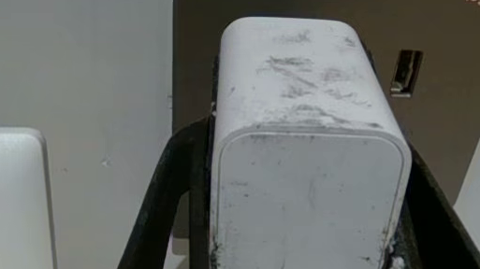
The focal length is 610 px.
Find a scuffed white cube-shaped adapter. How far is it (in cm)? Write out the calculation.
Position in the image: (309, 196)
Endpoints: (209, 215), (397, 225)
Apparent size = sqrt((397 - 209)^2 + (225 - 215)^2) = 188 px
Real size ≈ 2.9 cm
Distance from the camera = focal length * real size / apparent size = 610 * 2.9 / 188 = 9.4 cm
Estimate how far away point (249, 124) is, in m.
0.09
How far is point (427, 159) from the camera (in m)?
0.17
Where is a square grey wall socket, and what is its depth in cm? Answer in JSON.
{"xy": [458, 55], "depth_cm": 15.2}
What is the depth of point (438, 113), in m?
0.16
